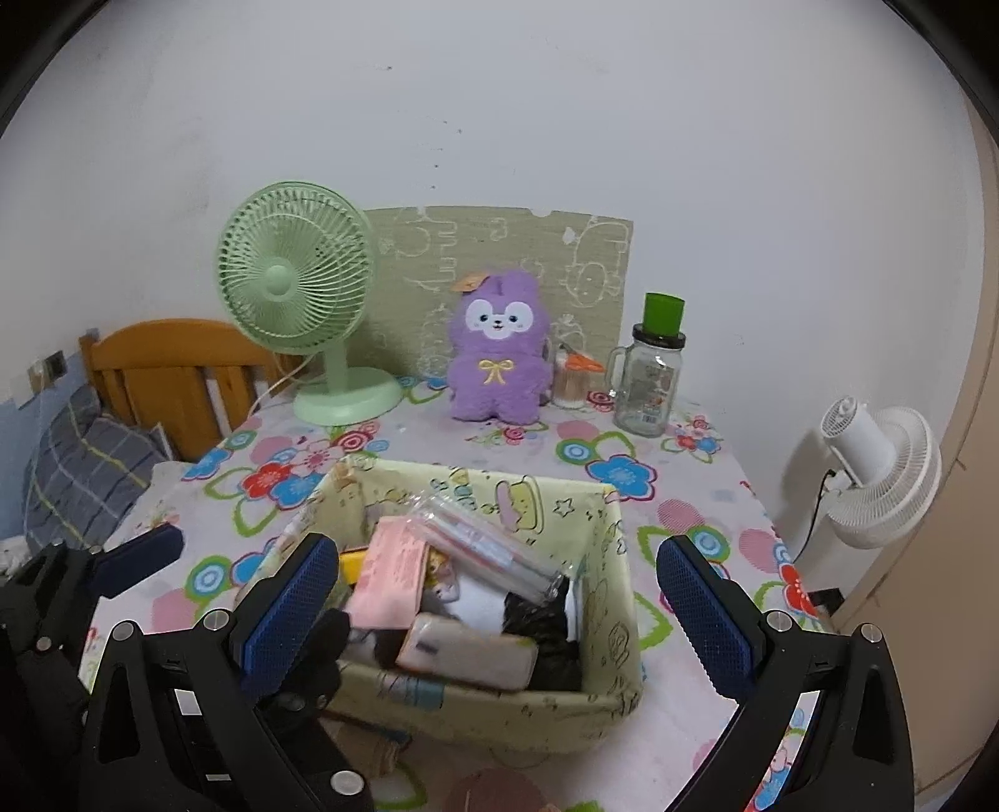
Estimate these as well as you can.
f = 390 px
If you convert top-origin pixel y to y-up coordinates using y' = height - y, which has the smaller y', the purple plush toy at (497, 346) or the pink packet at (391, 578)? the pink packet
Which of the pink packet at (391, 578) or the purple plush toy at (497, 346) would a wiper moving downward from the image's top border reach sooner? the purple plush toy
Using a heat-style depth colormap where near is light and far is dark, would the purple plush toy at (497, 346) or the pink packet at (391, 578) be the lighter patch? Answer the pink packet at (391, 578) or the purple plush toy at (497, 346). the pink packet
